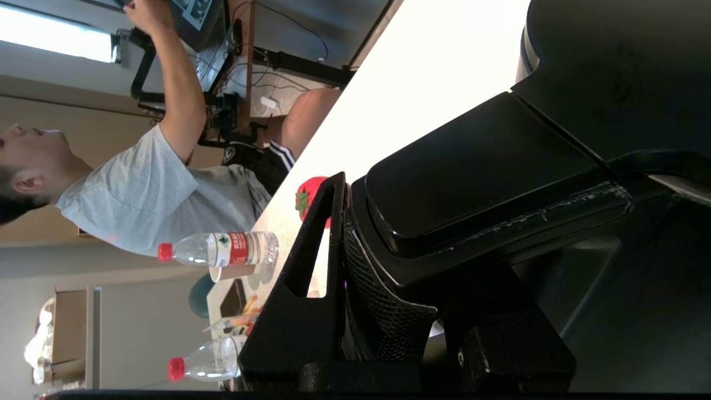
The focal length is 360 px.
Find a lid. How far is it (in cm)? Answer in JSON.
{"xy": [176, 367], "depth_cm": 54.0}
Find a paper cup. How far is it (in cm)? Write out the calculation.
Pixel: (220, 274)
Edge pixels: (210, 275), (253, 272)
Size in pixels = √((253 - 210)² + (275 - 272)²) = 43 px
Real size ≈ 8.8 cm
Depth = focal length × real size / size in pixels = 360 × 8.8 / 43 = 73.7 cm
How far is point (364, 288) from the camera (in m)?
0.10
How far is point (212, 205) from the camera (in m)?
1.06
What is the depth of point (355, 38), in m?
1.78
